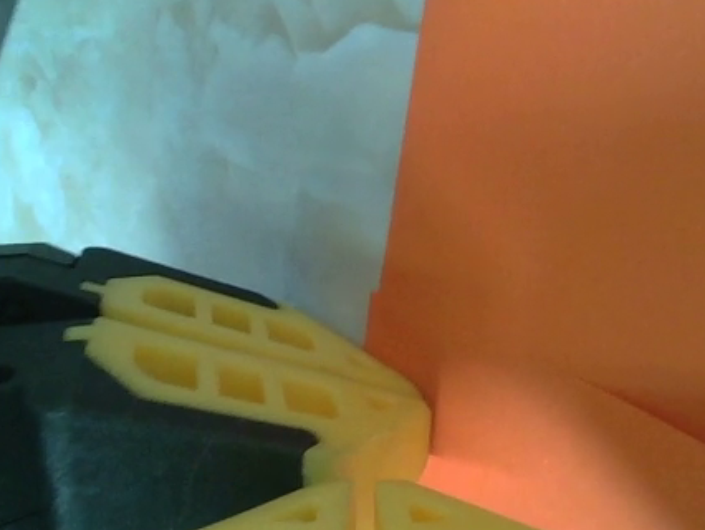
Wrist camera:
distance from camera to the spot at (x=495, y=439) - 4.6 in
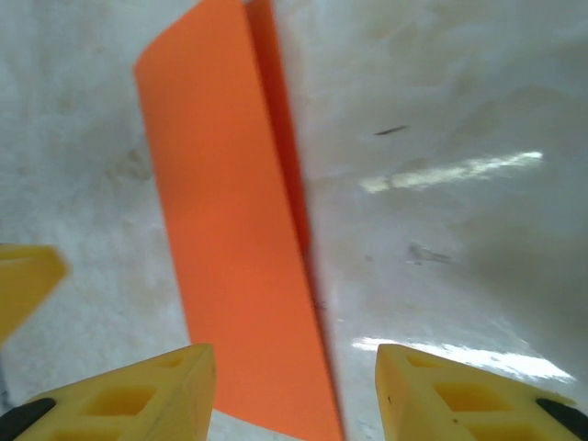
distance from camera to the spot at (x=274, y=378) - 6.8 in
